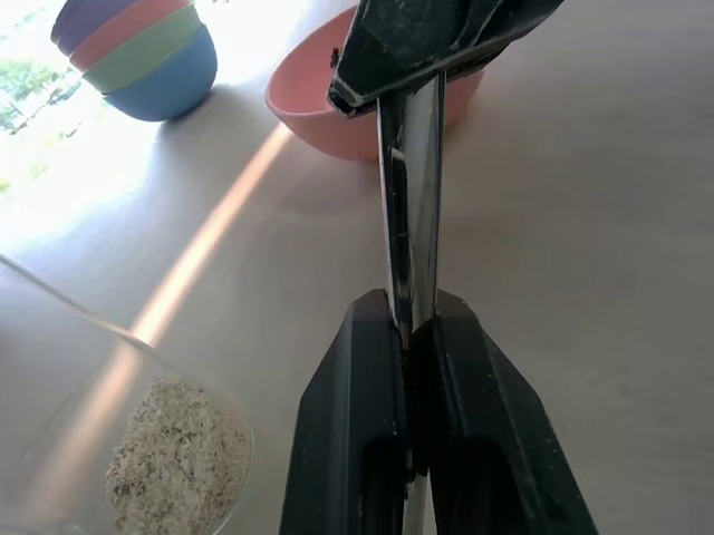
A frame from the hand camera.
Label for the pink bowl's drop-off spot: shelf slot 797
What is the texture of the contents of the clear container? Grainy and speckled
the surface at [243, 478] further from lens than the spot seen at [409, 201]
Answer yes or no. yes
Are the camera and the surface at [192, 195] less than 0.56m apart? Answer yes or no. yes
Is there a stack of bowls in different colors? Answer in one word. Yes
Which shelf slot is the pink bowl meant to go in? Slot 797
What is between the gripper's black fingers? A thin, shiny metal object
